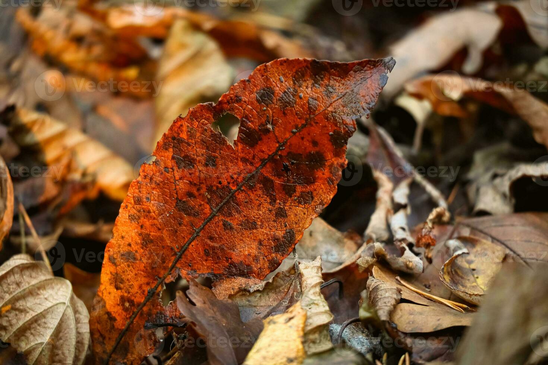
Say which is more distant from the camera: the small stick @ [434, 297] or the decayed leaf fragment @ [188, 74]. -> The decayed leaf fragment is more distant.
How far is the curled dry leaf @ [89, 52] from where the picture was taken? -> 11.3 inches or so.
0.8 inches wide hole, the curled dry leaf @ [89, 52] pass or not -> no
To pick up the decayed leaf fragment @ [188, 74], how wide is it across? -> Around 1.3 inches, I'd say.
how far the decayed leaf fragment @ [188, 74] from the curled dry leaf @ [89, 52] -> Around 2.1 inches.
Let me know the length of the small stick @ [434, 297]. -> Probably 0.9 inches.
